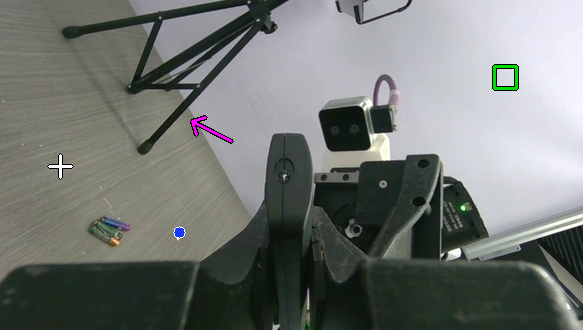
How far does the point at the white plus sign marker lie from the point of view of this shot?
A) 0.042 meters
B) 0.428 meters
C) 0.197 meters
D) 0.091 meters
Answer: B
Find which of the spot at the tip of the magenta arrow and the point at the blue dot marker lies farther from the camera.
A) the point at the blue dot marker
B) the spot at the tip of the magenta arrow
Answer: B
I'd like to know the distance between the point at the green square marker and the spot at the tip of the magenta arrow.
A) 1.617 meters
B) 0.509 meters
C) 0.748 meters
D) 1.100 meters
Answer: C
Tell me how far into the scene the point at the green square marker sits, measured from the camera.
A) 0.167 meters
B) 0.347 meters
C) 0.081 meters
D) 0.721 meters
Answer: D
